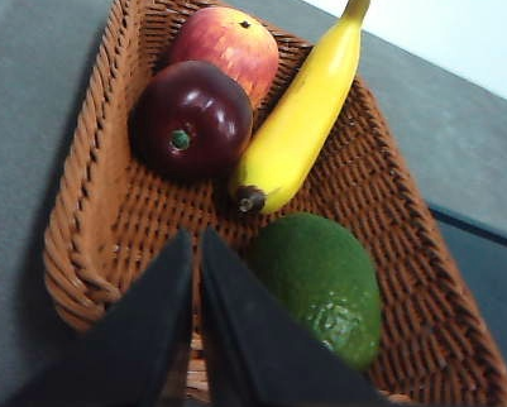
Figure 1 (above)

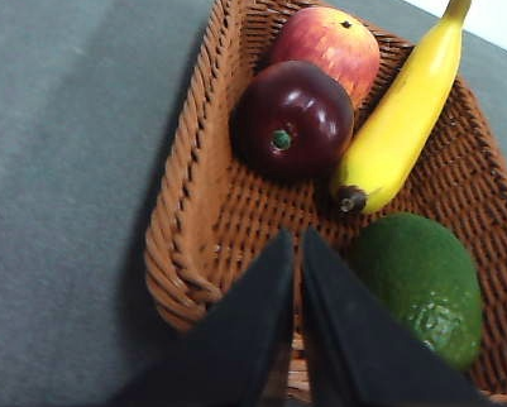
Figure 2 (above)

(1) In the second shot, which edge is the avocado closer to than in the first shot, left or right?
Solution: right
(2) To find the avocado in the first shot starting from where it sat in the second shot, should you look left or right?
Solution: left
